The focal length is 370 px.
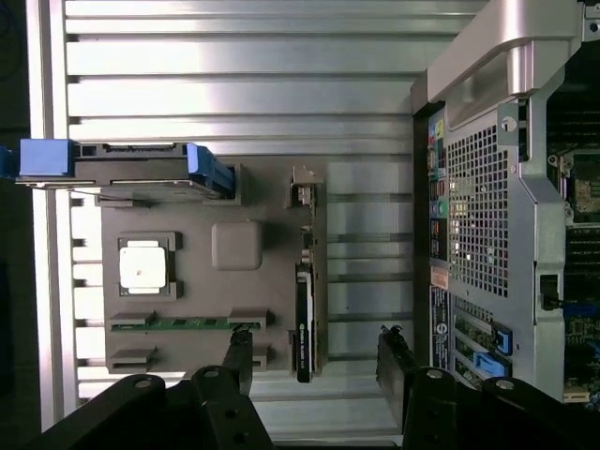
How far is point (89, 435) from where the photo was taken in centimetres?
7.5

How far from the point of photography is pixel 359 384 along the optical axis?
36.9cm

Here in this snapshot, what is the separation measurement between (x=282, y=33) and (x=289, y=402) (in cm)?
36.7

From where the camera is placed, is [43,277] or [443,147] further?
[43,277]

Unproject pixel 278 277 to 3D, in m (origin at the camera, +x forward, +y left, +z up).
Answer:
(0.361, 0.020, -0.047)

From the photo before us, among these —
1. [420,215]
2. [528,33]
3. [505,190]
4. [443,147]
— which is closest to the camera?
[528,33]

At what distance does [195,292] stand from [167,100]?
190mm

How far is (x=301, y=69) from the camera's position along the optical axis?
1.184 ft

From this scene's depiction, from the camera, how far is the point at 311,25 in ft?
1.180

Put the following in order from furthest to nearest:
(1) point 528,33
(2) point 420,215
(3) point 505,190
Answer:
(2) point 420,215 → (3) point 505,190 → (1) point 528,33

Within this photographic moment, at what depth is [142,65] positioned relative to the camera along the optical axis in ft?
1.178

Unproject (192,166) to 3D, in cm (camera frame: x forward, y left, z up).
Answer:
(19.9, 5.8, 3.4)

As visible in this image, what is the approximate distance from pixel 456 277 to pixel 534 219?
10.9 centimetres

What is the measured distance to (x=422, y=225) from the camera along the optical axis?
351 mm

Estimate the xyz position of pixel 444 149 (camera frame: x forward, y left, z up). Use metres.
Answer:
(0.315, -0.125, 0.068)

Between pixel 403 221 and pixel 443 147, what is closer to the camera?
pixel 443 147

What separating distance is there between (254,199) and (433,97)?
0.182 meters

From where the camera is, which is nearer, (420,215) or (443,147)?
(443,147)

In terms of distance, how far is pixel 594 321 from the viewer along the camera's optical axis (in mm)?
356

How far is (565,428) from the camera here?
0.077 m

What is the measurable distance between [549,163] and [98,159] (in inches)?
14.96

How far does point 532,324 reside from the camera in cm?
20.3

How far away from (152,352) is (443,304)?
0.932ft
